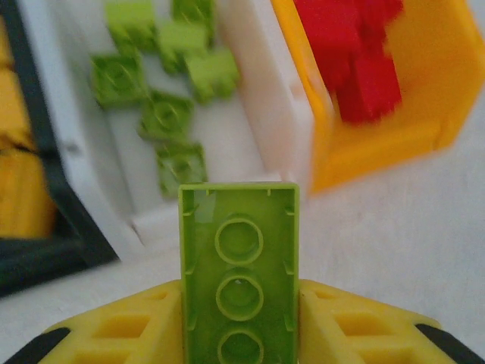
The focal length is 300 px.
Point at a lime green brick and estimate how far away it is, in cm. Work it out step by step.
Position in the image: (180, 39)
Edges: (158, 47), (208, 47)
Span in the image = 208 − 158 = 50 px
Real span ≈ 3.2 cm
Distance = focal length × real span / span in the image = 300 × 3.2 / 50 = 19.2 cm
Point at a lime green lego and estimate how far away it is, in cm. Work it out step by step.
Position in the image: (239, 227)
Edges: (181, 273), (297, 273)
Span in the image = 297 − 181 = 116 px
Real span ≈ 3.2 cm
Distance = focal length × real span / span in the image = 300 × 3.2 / 116 = 8.3 cm
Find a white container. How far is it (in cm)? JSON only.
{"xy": [255, 136], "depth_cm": 22.1}
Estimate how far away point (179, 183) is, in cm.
19.2
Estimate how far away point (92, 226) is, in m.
0.147
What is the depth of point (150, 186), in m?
0.211
